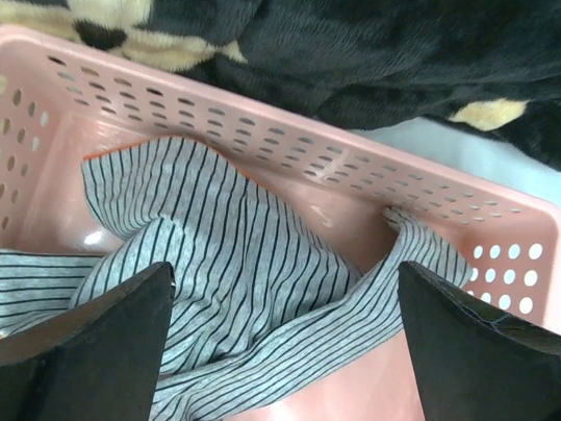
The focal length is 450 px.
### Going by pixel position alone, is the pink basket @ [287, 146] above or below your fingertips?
Above.

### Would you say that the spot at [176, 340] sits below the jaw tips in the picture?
Yes.

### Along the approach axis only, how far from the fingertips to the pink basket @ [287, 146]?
94 mm.

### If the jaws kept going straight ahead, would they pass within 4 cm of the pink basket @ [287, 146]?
Yes.

